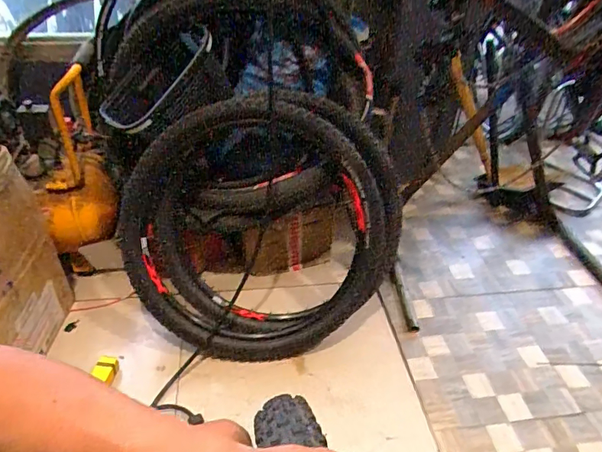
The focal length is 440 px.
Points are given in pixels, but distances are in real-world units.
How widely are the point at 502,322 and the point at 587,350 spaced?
231mm

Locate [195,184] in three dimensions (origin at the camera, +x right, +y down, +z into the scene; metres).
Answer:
(-0.291, -0.115, 1.203)

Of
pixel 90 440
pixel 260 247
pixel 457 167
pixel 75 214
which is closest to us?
pixel 90 440

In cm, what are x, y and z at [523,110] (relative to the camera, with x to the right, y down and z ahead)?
(94.8, -49.3, 186.3)

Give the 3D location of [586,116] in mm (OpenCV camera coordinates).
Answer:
(1241, -477, 1904)

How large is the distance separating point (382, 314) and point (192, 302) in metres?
0.552

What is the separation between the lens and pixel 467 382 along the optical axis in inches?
45.59

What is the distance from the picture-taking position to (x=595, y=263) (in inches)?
60.33

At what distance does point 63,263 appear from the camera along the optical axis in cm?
128.7

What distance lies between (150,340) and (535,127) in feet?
5.782

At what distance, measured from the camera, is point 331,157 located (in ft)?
3.843

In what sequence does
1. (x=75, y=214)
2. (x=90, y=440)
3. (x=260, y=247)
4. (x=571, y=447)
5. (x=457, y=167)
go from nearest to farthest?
(x=90, y=440), (x=571, y=447), (x=75, y=214), (x=260, y=247), (x=457, y=167)

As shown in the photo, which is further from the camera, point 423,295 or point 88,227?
point 423,295

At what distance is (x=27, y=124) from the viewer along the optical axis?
113.4 cm

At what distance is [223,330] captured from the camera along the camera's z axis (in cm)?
116.5

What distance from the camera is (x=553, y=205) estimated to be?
171.9cm

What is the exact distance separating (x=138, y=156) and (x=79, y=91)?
0.675 feet

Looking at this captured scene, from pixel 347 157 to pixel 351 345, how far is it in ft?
1.698

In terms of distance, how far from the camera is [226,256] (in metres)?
1.392

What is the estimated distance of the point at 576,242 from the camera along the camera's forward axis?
160.8 cm

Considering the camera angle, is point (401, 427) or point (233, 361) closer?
point (401, 427)

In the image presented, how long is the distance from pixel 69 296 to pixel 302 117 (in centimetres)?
86.7

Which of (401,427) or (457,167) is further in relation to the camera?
(457,167)
